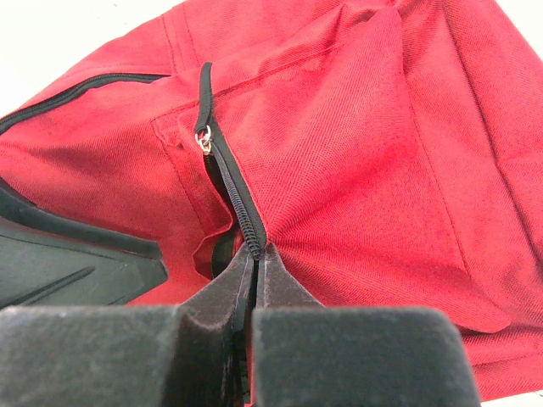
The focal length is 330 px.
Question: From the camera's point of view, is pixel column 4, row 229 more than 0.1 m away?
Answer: Yes.

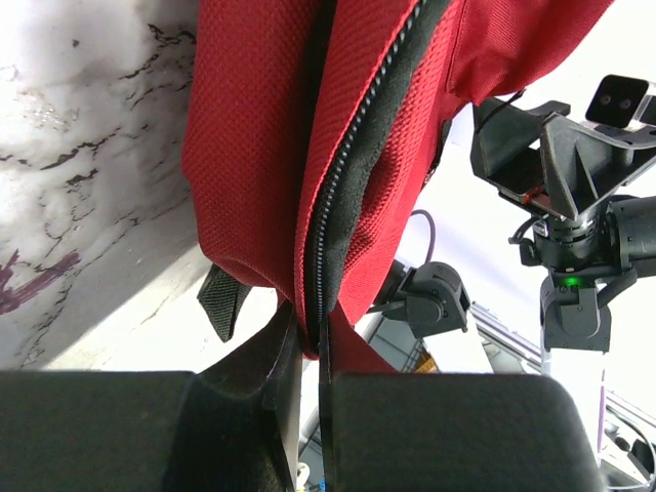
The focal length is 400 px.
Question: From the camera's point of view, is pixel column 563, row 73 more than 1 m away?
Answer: No.

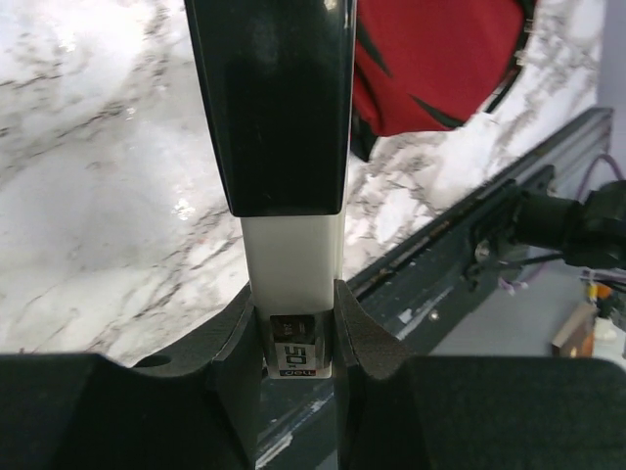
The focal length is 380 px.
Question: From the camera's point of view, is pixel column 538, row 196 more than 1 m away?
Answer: No.

